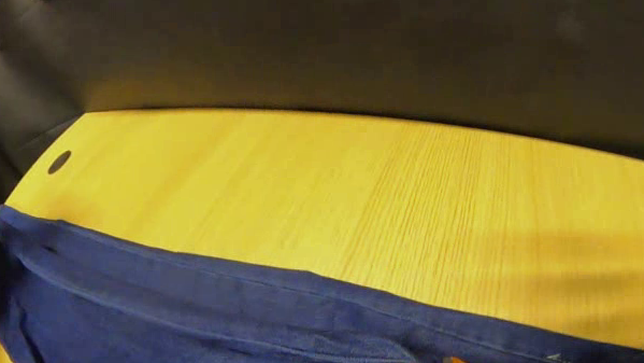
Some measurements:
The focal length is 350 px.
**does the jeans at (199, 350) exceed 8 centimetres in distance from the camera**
Yep.

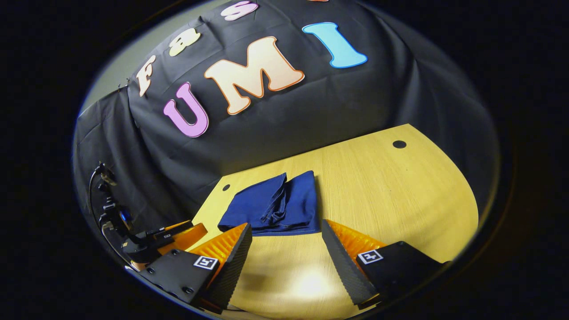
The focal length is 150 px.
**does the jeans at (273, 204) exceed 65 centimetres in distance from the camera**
Nope.

